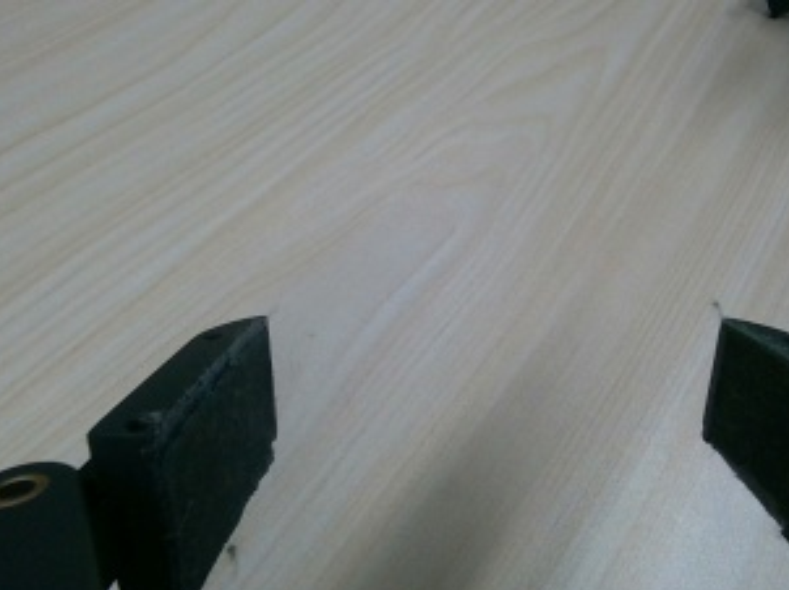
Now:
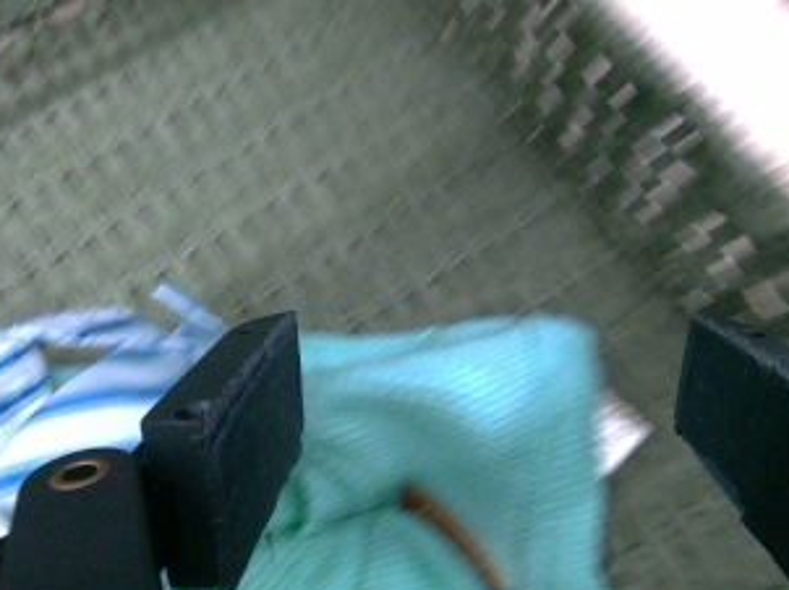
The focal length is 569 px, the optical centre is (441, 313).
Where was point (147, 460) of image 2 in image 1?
on the gripper
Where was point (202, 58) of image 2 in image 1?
out of view
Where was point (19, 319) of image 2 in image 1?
out of view
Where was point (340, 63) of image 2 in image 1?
out of view
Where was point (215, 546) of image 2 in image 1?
on the gripper
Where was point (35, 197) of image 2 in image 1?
out of view
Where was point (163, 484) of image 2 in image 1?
on the gripper
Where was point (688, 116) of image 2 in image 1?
out of view
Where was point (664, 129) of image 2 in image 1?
out of view
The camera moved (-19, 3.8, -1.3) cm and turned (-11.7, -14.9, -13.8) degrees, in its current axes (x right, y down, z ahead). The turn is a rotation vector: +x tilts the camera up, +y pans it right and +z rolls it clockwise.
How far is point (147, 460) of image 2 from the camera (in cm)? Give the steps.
In image 1: it moves with the camera, so can't triangulate
Depth ≈ 6.6 cm
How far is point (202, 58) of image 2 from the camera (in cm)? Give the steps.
In image 1: out of view, so can't triangulate
Depth ≈ 20.3 cm
